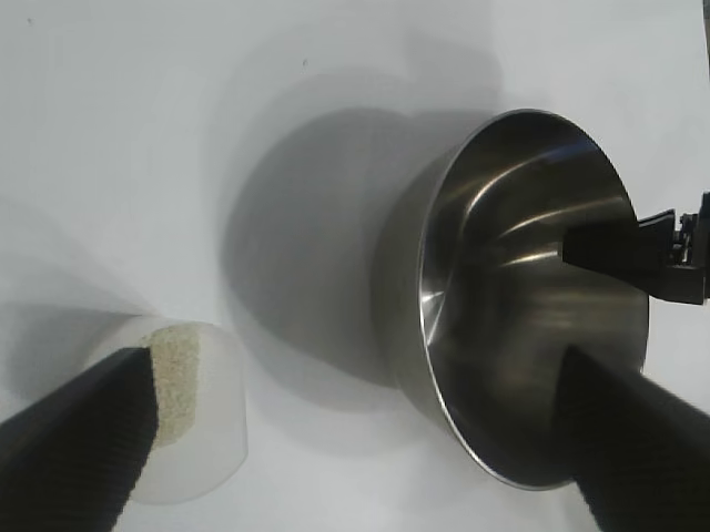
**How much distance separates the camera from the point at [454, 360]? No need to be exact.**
15 in

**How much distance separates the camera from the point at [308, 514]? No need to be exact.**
14 in

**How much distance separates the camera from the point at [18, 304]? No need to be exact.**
11 in

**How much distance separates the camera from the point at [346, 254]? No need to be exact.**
15 in

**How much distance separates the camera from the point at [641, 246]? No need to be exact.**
13 in

